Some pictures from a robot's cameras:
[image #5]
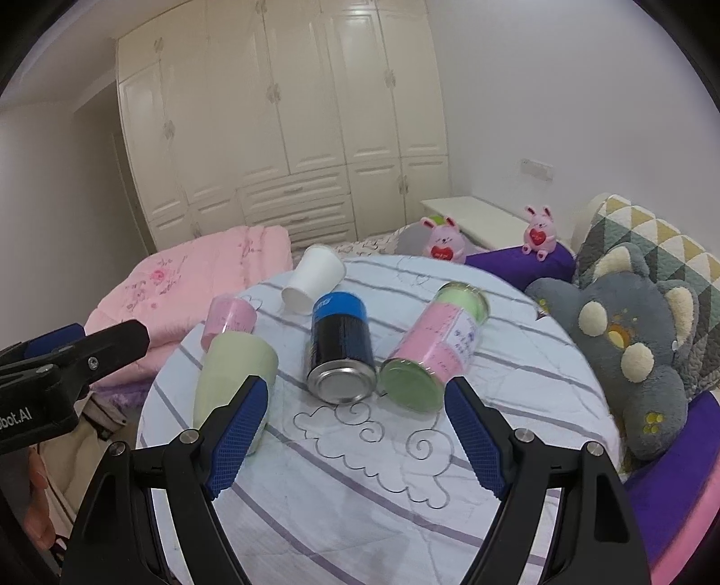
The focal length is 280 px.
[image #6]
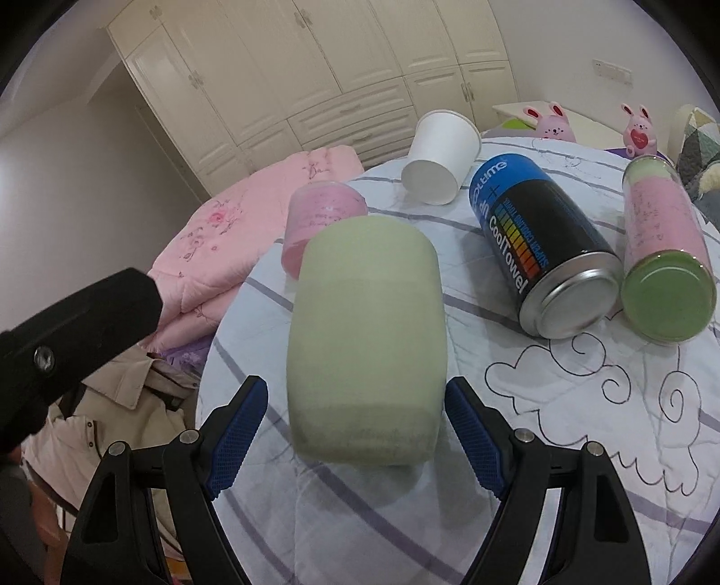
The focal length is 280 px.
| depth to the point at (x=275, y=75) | 120cm |
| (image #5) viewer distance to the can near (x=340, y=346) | 24cm |
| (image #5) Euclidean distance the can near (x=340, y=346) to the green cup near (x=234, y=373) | 10cm |
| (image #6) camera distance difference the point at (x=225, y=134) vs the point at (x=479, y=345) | 131cm |
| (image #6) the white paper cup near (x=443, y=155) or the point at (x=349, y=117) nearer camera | The white paper cup near (x=443, y=155) |
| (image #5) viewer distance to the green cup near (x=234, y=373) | 22cm |
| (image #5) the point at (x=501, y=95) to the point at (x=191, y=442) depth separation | 91cm |
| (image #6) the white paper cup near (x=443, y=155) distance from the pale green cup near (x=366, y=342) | 19cm |
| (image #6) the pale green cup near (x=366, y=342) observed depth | 10cm |
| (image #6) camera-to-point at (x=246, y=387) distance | 10cm |
